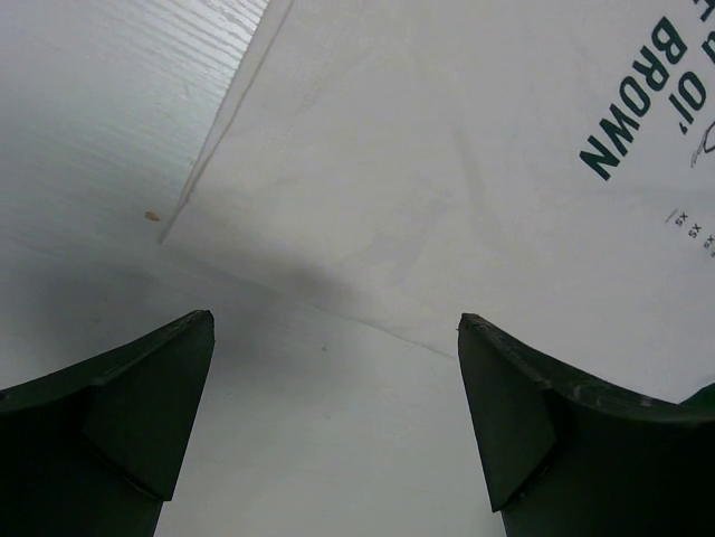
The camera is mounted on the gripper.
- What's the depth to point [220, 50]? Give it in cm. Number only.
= 18.1
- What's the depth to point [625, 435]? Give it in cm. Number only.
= 5.7
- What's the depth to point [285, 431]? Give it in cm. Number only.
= 25.3
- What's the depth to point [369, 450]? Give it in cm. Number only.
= 27.8
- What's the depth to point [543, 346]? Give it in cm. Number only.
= 29.9
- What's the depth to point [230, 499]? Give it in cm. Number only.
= 25.7
